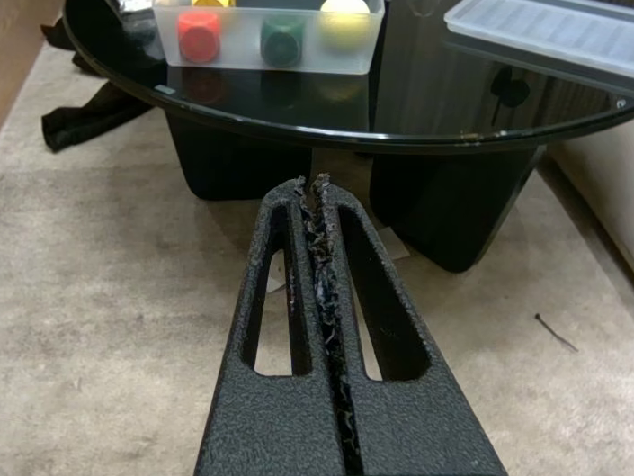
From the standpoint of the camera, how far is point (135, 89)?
650mm

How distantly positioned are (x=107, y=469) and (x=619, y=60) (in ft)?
2.618

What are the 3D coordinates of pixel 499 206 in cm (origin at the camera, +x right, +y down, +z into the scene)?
(26.0, -4.8, 88.6)

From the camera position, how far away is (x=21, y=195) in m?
1.121

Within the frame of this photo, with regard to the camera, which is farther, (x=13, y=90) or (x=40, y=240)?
(x=13, y=90)

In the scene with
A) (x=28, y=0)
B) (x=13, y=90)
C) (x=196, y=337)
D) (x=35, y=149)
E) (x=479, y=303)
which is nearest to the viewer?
(x=196, y=337)

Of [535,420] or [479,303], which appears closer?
[535,420]

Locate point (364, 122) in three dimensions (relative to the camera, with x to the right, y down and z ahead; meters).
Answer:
(0.046, -0.118, 0.604)

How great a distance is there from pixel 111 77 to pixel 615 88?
0.571 m

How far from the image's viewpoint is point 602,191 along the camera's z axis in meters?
1.122

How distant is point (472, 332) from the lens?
950 millimetres

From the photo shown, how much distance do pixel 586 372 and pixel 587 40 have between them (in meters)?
0.470

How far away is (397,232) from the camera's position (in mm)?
1082

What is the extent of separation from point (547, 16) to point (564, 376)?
0.508 m

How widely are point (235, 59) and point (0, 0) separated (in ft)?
5.477

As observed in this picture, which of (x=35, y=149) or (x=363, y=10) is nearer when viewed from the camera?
(x=363, y=10)

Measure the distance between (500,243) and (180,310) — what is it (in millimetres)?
580

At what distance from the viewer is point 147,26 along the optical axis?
0.762m

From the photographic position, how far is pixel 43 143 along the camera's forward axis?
1261 mm

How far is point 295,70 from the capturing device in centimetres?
67.9

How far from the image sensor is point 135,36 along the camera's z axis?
736mm

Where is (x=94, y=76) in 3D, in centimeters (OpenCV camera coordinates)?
(-59.3, -43.3, 150.1)

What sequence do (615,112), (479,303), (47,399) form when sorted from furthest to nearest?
(479,303)
(47,399)
(615,112)
